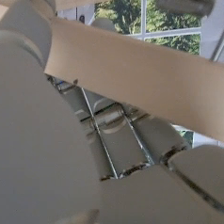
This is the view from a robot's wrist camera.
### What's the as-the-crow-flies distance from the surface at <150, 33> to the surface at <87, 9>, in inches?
approximately 6.3 inches

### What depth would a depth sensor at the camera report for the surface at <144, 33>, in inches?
approximately 20.6 inches

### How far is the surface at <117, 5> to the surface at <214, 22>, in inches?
approximately 8.1 inches

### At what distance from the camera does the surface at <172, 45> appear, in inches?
approximately 20.5 inches

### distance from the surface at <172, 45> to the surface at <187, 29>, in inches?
approximately 1.5 inches

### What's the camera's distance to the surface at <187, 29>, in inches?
approximately 20.2 inches

